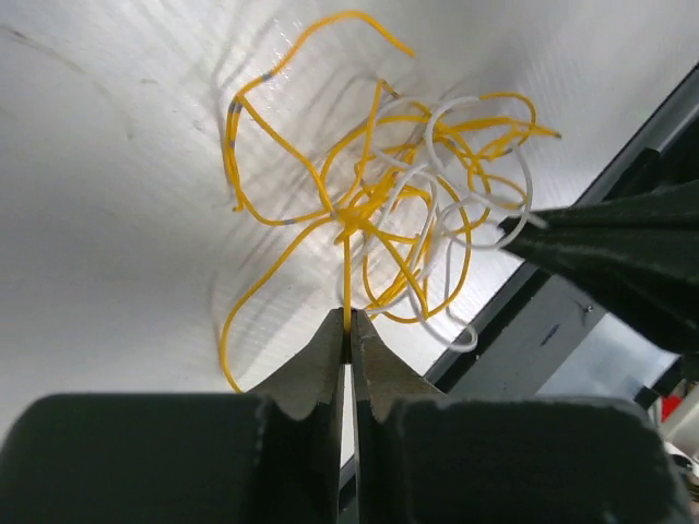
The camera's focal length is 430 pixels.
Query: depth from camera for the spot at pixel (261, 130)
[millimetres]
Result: 126 mm
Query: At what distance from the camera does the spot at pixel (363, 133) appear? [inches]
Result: 5.8 in
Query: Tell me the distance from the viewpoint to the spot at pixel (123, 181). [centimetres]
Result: 11.3 cm
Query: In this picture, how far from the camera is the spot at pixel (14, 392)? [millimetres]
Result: 125 mm
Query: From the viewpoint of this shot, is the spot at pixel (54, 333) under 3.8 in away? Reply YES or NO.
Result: NO
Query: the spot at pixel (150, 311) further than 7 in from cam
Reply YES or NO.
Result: NO
